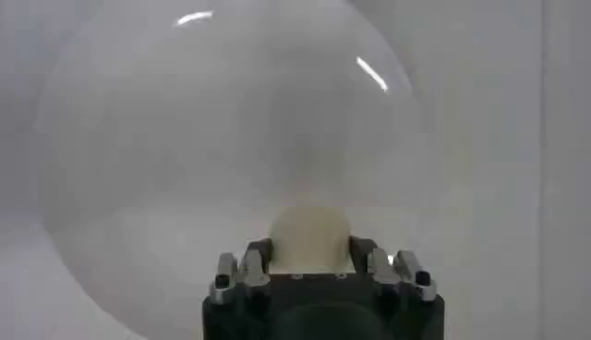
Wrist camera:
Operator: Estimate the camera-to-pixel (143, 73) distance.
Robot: 22.8 centimeters
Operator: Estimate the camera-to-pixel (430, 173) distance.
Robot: 30.9 centimeters
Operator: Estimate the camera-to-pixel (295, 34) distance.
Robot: 25.2 centimeters
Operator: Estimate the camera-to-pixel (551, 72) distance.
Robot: 34.1 centimeters
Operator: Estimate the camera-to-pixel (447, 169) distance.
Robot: 31.4 centimeters
